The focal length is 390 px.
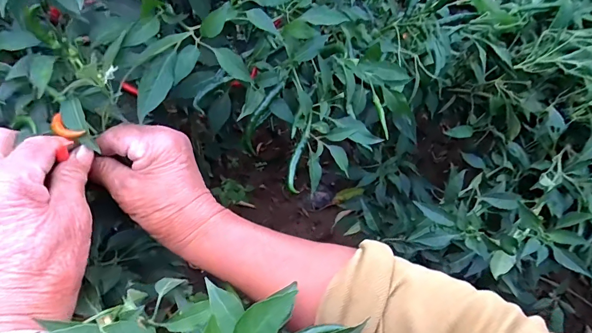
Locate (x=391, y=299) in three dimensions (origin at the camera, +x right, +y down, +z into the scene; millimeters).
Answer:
(62, 86, 255)

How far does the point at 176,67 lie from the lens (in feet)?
1.05

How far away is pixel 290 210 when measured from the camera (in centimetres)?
96.8

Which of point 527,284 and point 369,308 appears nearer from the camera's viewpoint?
point 369,308

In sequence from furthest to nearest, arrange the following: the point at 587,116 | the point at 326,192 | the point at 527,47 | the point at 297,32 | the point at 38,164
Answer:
the point at 326,192 > the point at 527,47 > the point at 587,116 > the point at 297,32 > the point at 38,164

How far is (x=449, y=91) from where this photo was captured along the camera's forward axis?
2.073 feet

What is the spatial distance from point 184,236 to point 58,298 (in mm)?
92

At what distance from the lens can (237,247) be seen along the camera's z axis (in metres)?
0.29

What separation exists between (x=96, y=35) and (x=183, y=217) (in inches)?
6.15

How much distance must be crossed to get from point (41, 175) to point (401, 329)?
0.24 m

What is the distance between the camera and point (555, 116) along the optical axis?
0.44 m

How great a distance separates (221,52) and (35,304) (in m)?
0.23

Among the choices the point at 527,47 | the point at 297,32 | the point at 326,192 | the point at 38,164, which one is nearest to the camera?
the point at 38,164

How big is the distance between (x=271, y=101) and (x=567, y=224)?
29.2 centimetres

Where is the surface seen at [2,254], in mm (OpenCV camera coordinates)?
(-158, 47, 213)

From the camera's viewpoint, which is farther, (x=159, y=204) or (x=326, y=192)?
(x=326, y=192)

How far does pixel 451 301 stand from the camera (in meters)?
0.25

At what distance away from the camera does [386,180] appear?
1.968 ft

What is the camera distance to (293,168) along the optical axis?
0.38 meters

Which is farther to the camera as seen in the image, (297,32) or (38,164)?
(297,32)

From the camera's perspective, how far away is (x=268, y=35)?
0.34 metres

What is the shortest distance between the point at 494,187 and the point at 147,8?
1.428ft

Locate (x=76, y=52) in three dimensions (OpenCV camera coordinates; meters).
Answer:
(-0.167, -0.088, 0.302)
